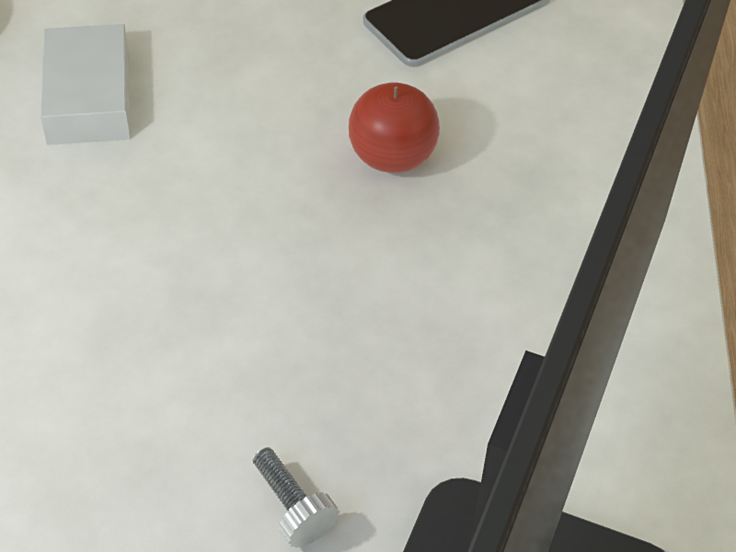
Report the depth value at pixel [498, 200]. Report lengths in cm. Pixel [498, 200] lies at roughly 107.1 cm from the camera.
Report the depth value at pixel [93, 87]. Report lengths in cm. Pixel [93, 87] lies at roughly 109.2 cm from the camera.
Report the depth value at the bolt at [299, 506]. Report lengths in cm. The bolt at [299, 506] lies at roughly 85.8 cm from the camera.
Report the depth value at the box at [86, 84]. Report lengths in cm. The box at [86, 84] lies at roughly 109.4 cm from the camera.
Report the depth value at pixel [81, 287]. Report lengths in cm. Pixel [81, 287] lies at roughly 100.8 cm from the camera.
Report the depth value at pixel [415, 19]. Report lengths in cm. Pixel [415, 19] lies at roughly 118.7 cm from the camera.
